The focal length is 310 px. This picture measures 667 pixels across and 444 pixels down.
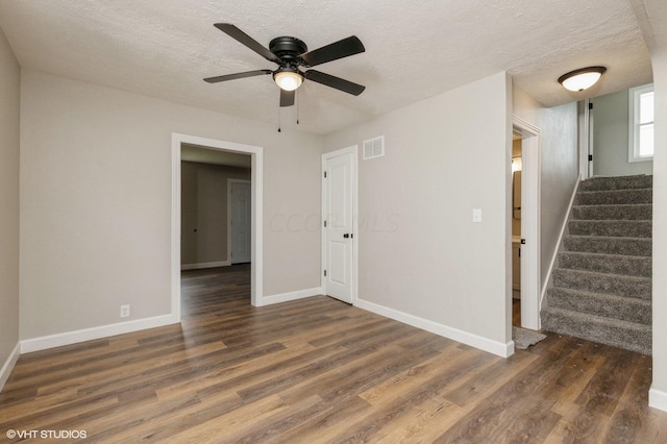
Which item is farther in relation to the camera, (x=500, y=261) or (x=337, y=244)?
(x=337, y=244)

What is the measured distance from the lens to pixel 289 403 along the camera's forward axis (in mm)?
2070

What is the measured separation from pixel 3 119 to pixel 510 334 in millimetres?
4408

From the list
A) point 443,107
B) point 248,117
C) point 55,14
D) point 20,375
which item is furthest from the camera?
point 248,117

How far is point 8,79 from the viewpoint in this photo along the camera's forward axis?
2.39 m

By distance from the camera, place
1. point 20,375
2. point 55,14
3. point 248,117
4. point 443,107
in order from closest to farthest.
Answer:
point 55,14
point 20,375
point 443,107
point 248,117

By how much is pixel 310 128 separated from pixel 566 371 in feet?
13.0

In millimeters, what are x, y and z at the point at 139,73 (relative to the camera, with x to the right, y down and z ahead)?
(-1779, -1359, 2855)

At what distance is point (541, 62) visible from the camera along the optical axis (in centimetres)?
258

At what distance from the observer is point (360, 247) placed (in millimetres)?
4293

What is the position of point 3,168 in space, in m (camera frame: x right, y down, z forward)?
(-2.42, -0.39, 2.29)

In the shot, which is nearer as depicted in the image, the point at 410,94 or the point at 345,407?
the point at 345,407

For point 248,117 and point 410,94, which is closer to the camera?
point 410,94

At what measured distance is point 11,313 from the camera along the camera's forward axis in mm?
2541

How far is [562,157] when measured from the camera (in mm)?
3996

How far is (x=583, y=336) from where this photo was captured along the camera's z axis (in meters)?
3.12

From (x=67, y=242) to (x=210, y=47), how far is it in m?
2.28

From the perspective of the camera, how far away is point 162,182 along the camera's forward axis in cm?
350

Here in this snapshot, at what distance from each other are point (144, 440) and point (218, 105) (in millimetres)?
3258

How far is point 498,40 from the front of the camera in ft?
7.47

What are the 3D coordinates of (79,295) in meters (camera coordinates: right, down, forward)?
(-2.47, 0.71, 3.03)

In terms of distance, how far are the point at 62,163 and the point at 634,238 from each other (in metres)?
6.07

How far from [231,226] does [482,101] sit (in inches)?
269
